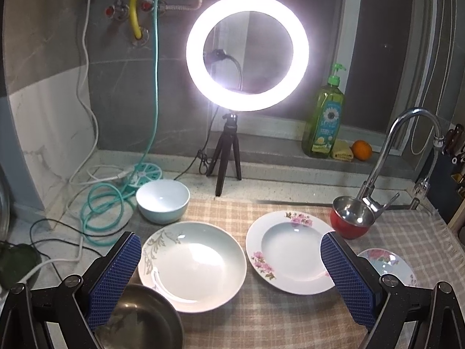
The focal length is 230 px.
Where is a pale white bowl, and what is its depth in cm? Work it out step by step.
Location: (163, 200)
Endpoints: (136, 201), (189, 201)
Apparent size = 189 - 136 = 53 px
Actual size ≈ 10.6 cm
Distance = focal length * actual size / apparent size = 230 * 10.6 / 53 = 46.0 cm
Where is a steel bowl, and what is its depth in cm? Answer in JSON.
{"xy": [142, 332], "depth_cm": 22.0}
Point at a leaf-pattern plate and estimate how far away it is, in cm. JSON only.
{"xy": [195, 266], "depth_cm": 36.3}
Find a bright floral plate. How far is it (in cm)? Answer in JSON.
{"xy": [391, 264], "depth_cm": 35.9}
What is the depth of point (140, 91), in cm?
53.9
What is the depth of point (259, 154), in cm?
63.8
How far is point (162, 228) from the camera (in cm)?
39.0
